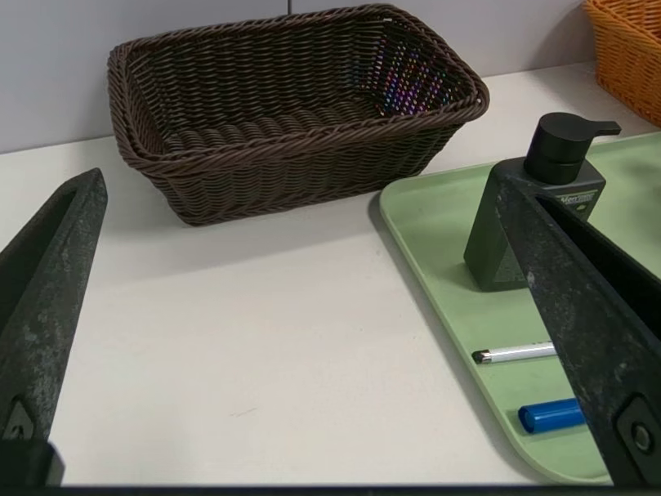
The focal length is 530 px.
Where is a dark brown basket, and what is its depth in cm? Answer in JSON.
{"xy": [287, 110], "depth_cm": 56.6}
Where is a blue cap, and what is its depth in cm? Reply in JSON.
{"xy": [544, 417], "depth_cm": 30.6}
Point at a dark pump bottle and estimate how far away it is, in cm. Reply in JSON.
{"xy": [556, 167], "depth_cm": 31.9}
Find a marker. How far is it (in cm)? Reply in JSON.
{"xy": [490, 358], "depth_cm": 34.4}
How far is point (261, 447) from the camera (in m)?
0.318
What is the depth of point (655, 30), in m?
0.604
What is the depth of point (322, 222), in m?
0.455
